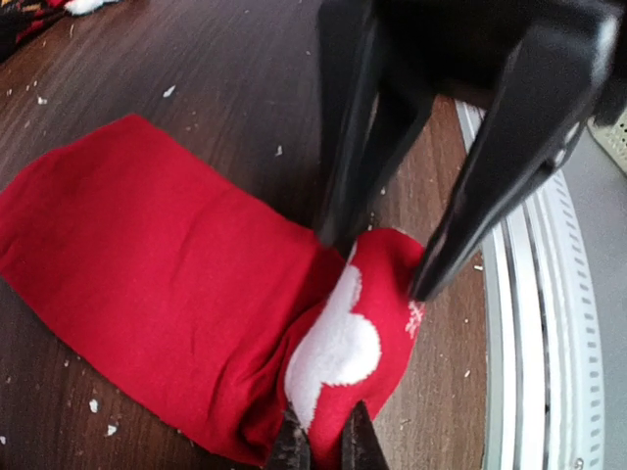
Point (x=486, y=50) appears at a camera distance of 8 cm.
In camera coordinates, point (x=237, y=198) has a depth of 12 cm.
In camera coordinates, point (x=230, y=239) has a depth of 11 cm.
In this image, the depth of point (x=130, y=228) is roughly 10 cm.
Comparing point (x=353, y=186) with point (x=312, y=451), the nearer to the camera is point (x=312, y=451).
